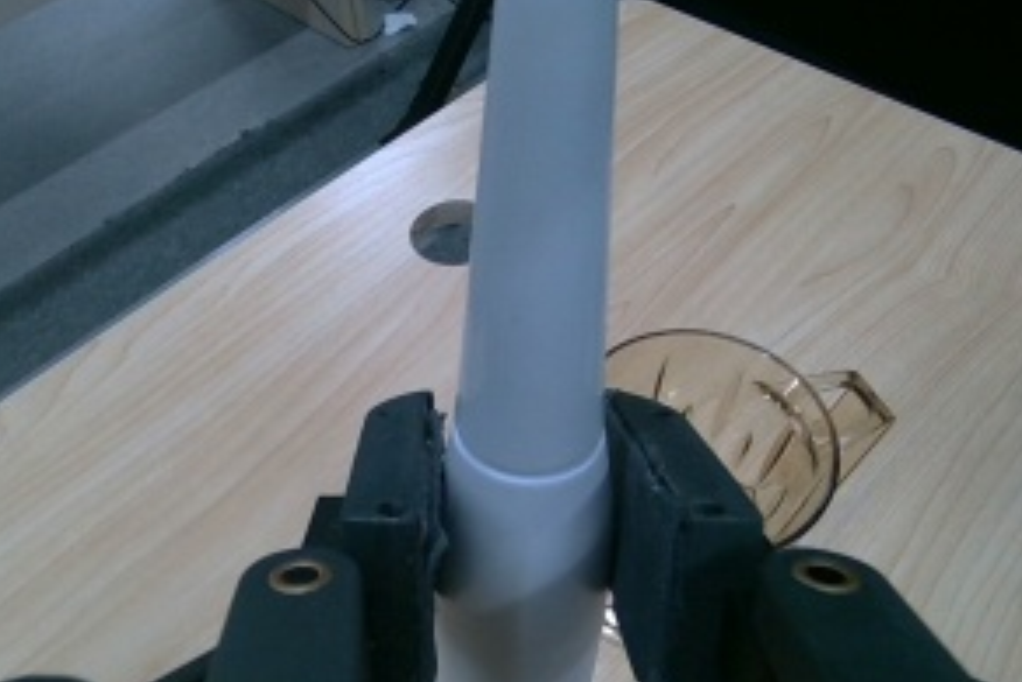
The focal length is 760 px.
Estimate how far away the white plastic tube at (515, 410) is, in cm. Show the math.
Real size ≈ 1.7 cm
Edge pixels: (455, 407), (599, 416)
Size in the image = sqrt((599 - 455)^2 + (416 - 407)^2) = 144 px
Depth = focal length * real size / size in the image = 760 * 1.7 / 144 = 9.0 cm
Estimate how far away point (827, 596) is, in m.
0.067
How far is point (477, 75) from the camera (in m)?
1.592
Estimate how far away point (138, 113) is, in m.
1.513
